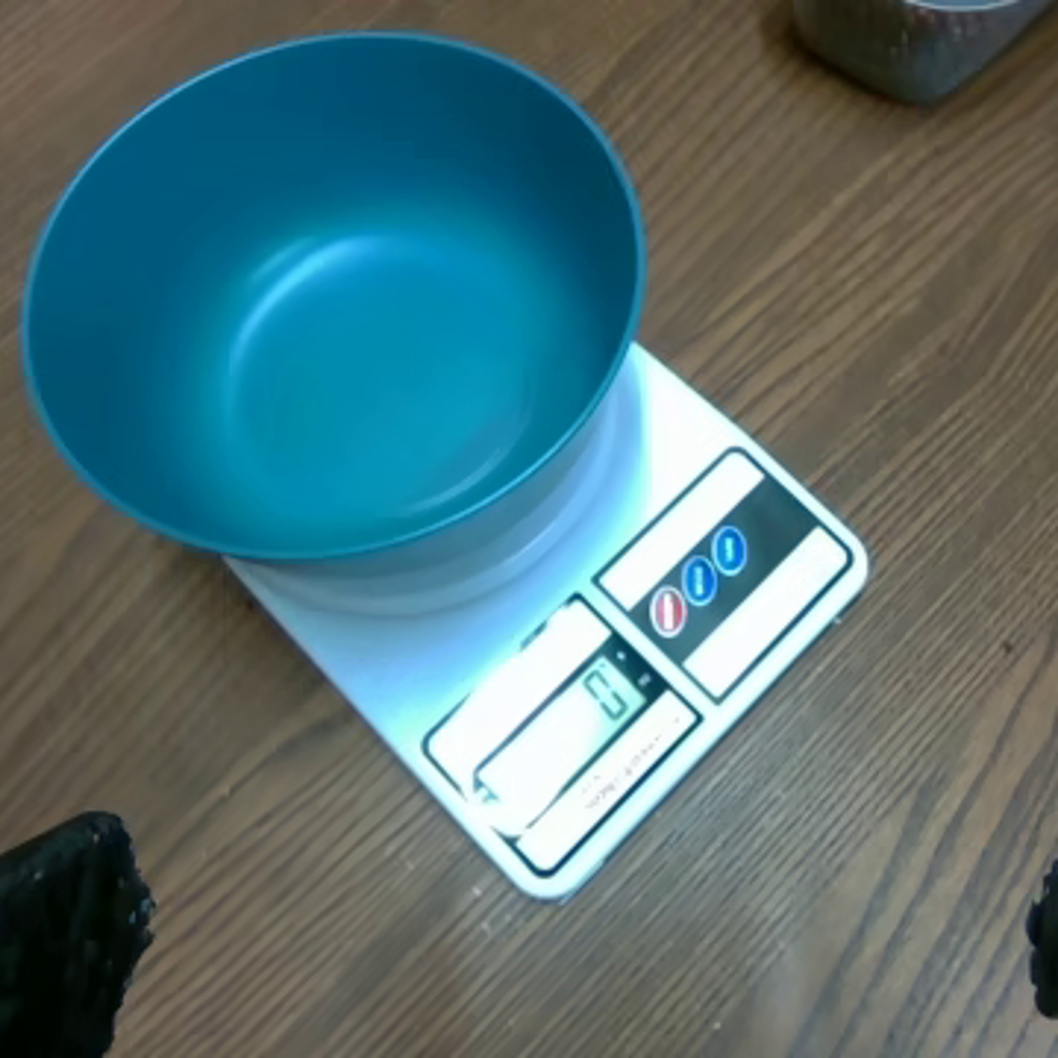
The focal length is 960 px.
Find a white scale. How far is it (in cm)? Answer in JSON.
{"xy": [551, 662], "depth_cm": 29.6}
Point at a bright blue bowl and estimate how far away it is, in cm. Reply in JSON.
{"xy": [333, 292], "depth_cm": 32.5}
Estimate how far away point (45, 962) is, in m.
0.081
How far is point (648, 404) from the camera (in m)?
0.325
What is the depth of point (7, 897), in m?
0.076
